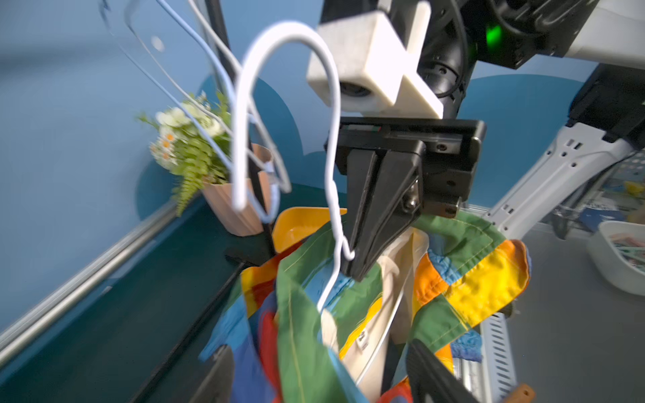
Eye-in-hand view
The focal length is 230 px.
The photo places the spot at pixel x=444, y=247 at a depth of 203 millimetres.
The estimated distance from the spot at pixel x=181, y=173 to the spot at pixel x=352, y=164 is 378 millimetres.
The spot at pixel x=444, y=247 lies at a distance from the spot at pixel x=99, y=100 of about 658 millimetres.
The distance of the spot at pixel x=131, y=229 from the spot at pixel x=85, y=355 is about 263 millimetres.
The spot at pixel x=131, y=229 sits 567 millimetres from the camera.
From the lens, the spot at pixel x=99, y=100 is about 457 millimetres away.
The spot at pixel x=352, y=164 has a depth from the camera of 156 millimetres.
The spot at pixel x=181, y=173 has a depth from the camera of 414 millimetres.
